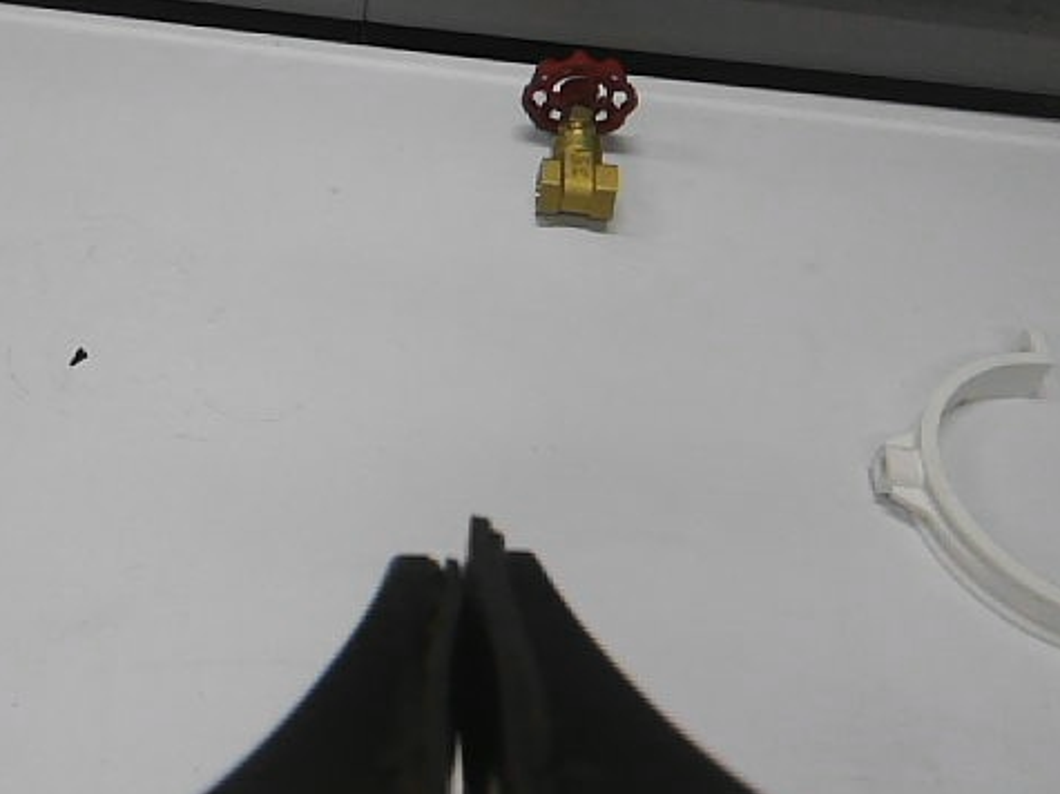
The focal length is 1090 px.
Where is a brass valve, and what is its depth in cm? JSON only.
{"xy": [579, 99], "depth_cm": 49.8}
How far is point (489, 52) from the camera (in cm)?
56.8
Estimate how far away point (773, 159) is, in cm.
52.7
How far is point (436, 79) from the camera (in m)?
0.55
